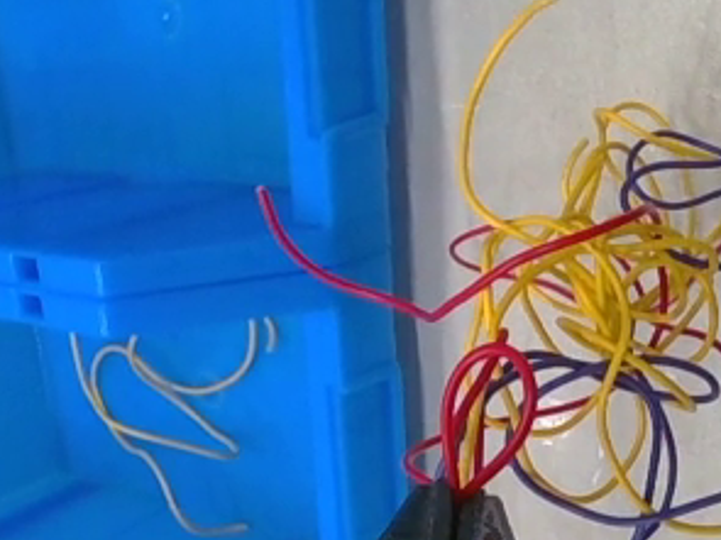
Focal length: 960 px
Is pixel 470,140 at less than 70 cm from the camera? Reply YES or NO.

YES.

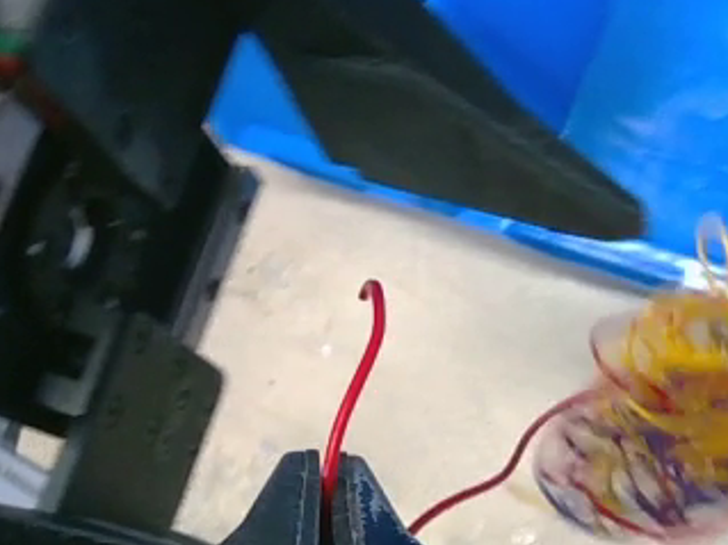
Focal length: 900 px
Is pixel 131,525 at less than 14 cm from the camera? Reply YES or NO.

NO.

